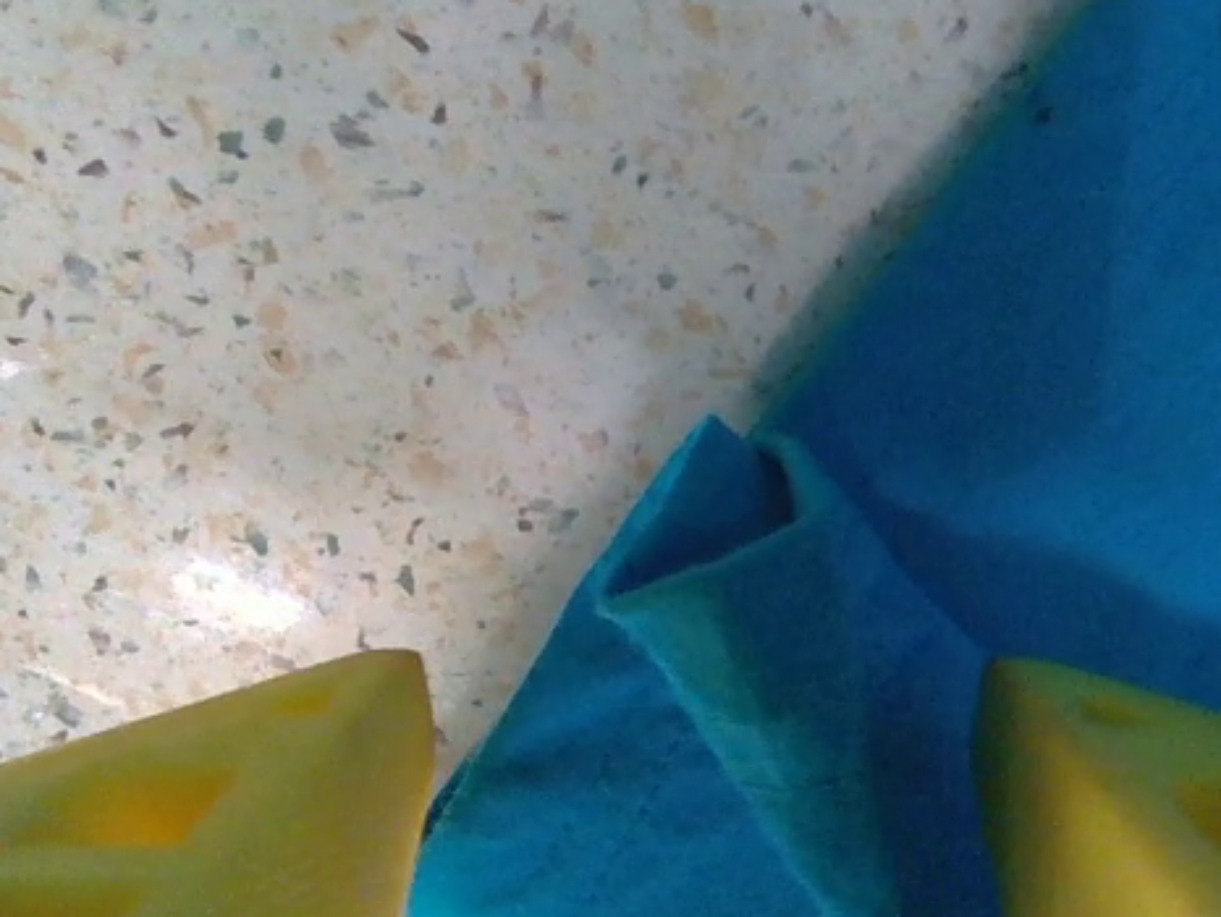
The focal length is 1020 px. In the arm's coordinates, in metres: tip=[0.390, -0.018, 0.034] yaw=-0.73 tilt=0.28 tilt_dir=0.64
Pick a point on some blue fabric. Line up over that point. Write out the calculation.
Blue fabric: at (1080, 441)
Going straight down, the gripper lands at: (700, 711)
Gap right in the picture: about 0.043 m
Gap up in the picture: about 0.020 m
Picture right, in the arm's axes = (cos(yaw), sin(yaw)) = (cos(-0.73), sin(-0.73)) = (0.745, -0.667)
Picture up, in the arm's axes = (-sin(yaw), cos(yaw)) = (0.667, 0.745)
Move = gap right * picture right + gap up * picture up = 0.043 * (0.745, -0.667) + 0.020 * (0.667, 0.745) = (0.045, -0.014) m
New position = tip + move = (0.390, -0.018) + (0.045, -0.014) = (0.435, -0.032) m
Length of the move = sqrt(0.045^2 + (-0.014)^2) = 0.047 m
Lined up to begin with (within 0.02 m)? 0.047 >= 0.02, so no
